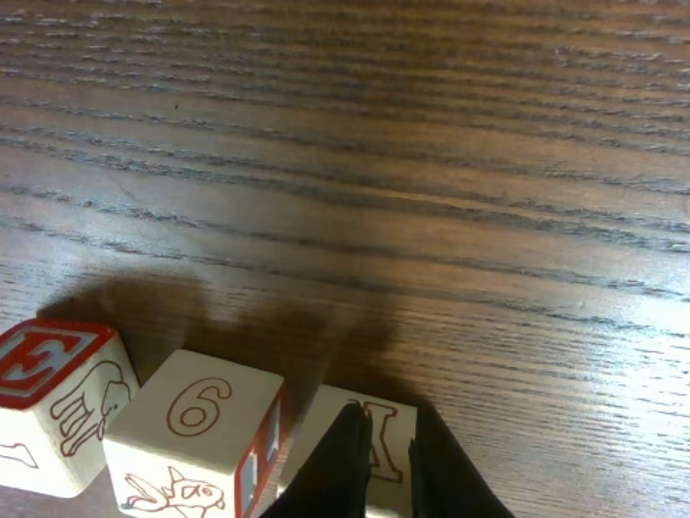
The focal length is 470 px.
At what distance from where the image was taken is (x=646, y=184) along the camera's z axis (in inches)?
3.15

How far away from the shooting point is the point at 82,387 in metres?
0.120

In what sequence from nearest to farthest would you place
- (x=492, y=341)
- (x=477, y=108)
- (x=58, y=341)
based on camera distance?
(x=477, y=108) < (x=492, y=341) < (x=58, y=341)

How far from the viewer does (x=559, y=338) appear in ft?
0.322

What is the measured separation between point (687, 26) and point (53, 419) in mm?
147

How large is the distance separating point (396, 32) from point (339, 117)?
18 mm

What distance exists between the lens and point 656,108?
0.244ft

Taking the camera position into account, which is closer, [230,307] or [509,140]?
[509,140]

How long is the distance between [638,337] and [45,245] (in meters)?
0.144

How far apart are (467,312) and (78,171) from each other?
95mm

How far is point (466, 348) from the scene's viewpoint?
0.347 ft

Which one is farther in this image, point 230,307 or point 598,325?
point 230,307

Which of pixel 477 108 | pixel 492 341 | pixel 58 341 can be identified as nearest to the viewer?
pixel 477 108

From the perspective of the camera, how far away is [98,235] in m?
0.120

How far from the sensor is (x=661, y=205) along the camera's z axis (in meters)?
0.081

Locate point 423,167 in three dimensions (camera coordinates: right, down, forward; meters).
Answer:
(0.015, -0.018, 0.090)

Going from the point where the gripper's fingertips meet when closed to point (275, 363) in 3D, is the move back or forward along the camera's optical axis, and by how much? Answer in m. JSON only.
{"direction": "forward", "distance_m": 0.029}

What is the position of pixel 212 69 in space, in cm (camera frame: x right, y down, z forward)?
(-2.6, -3.7, 9.3)

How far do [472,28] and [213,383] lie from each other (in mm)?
96

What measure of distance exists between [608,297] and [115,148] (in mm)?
111

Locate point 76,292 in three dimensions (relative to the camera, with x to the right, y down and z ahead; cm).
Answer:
(-7.1, 0.9, 13.1)

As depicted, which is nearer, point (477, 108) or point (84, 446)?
point (477, 108)

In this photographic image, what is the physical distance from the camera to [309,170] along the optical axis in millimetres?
97

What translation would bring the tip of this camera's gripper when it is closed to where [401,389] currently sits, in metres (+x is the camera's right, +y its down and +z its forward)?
(0.006, -0.002, 0.022)

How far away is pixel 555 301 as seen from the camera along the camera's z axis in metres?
0.095

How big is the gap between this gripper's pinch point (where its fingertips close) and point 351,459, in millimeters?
24

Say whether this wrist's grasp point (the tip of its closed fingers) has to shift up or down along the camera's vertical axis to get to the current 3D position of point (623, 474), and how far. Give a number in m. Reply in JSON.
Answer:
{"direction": "down", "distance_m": 0.020}
